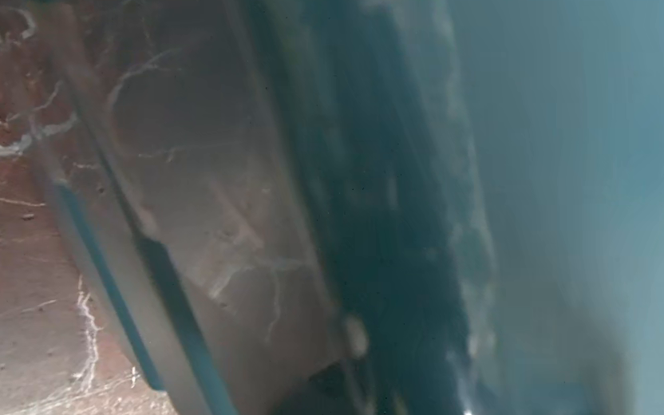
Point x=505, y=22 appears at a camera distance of 5.9 cm.
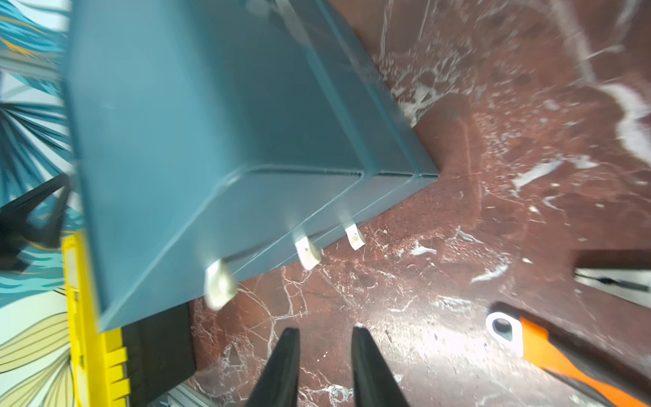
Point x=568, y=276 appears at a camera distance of 19.6 cm.
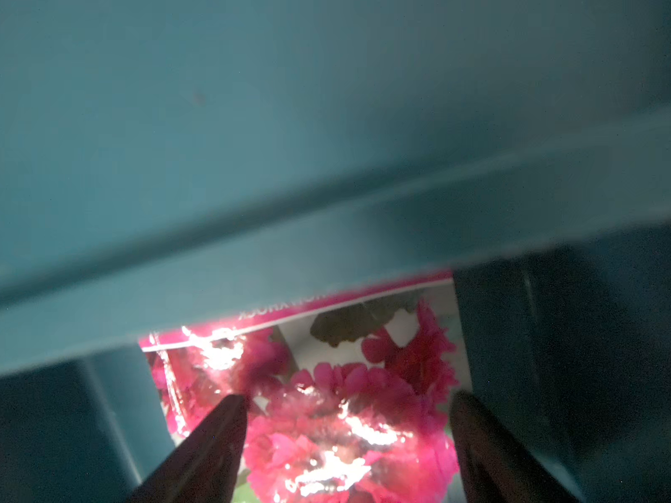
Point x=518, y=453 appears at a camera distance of 6.7 cm.
